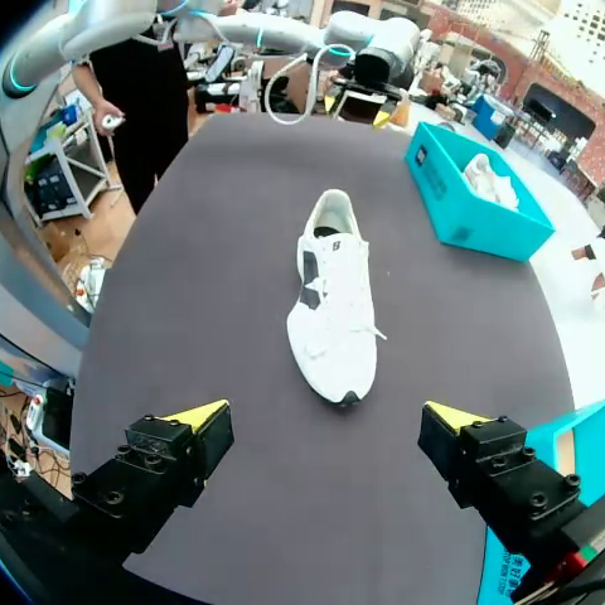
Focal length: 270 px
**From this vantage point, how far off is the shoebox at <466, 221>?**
Around 18.1 in

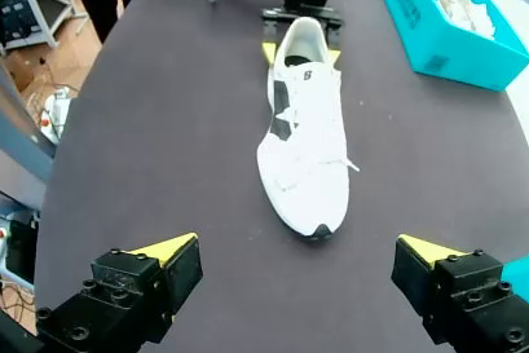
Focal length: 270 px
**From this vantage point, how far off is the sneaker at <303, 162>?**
Around 12.0 in

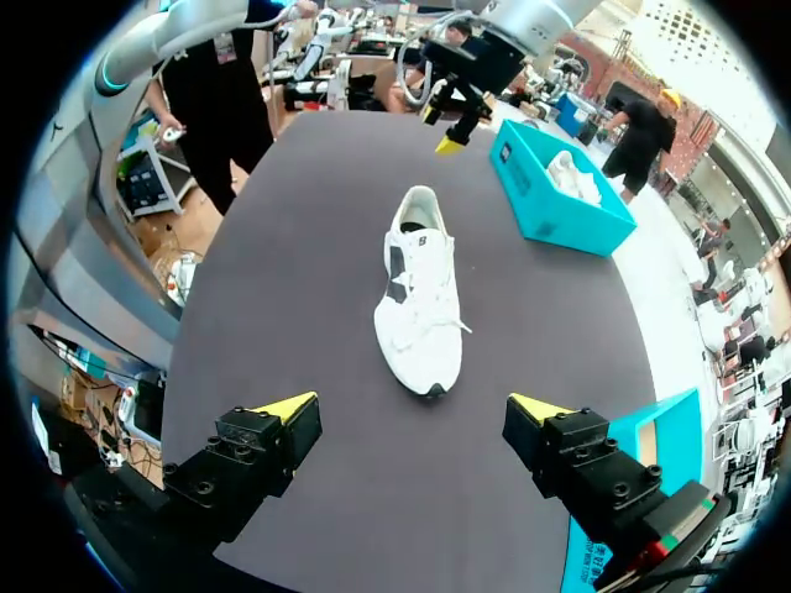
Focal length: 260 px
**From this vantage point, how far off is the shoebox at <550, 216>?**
Around 18.0 in

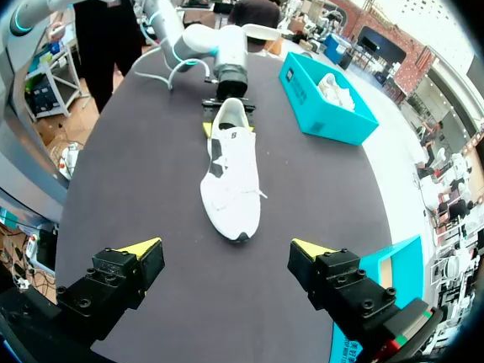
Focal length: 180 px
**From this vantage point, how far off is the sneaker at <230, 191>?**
Around 12.1 in

